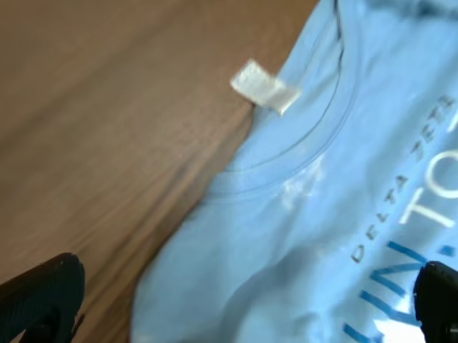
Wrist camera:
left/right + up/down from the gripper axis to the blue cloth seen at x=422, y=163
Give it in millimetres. Right by 134 mm and down by 58 mm.
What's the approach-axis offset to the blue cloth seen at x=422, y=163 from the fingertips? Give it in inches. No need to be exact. 7 in.
